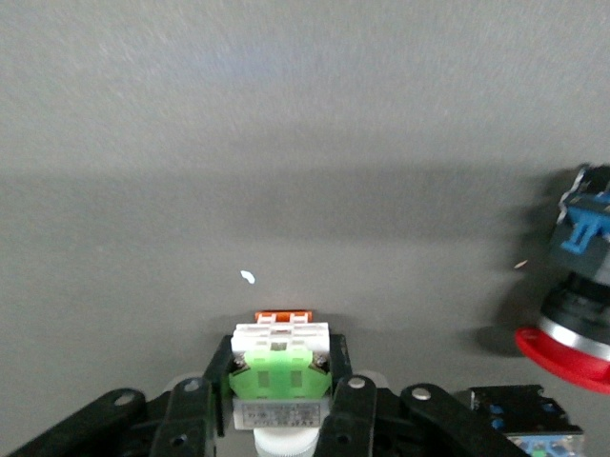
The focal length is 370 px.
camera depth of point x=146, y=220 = 5.9 inches
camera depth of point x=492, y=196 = 5.7 inches
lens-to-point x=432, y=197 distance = 5.7 inches
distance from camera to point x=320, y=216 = 5.8 inches
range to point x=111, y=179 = 5.7 inches
